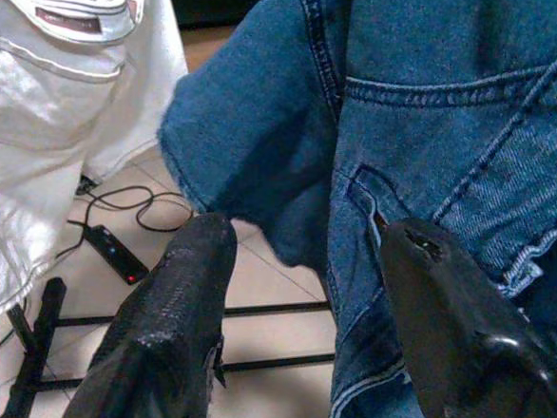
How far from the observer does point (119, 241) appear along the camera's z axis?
42.26 inches

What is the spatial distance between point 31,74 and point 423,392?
17.35 inches

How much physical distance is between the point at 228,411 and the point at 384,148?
0.768 metres

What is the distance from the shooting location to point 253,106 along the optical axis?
0.197 metres

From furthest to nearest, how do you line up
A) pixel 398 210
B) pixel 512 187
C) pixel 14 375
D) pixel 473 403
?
pixel 14 375 > pixel 398 210 > pixel 512 187 > pixel 473 403

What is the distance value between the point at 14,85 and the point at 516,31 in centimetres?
43.4

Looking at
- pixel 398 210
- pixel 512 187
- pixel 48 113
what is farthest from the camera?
pixel 48 113

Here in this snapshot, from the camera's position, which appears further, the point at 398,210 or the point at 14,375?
the point at 14,375

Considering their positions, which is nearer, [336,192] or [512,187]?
[512,187]

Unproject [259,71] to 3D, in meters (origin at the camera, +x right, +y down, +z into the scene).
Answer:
(-0.010, -0.069, 0.192)

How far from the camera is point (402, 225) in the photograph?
0.091 meters

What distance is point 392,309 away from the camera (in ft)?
0.303

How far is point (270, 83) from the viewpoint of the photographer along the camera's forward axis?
0.634 feet

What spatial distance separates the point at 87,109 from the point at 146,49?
0.196 m

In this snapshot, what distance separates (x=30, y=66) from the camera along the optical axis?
1.223ft

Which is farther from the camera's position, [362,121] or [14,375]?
[14,375]

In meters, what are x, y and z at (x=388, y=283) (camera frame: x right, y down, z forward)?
(0.027, 0.018, 0.094)

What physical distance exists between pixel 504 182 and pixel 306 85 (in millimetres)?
118

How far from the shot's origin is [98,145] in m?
0.619

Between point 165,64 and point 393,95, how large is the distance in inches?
22.23

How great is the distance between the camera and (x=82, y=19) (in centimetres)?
36.7

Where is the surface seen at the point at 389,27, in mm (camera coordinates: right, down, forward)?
(40, -66, 139)

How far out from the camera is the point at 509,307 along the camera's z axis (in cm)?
6.5
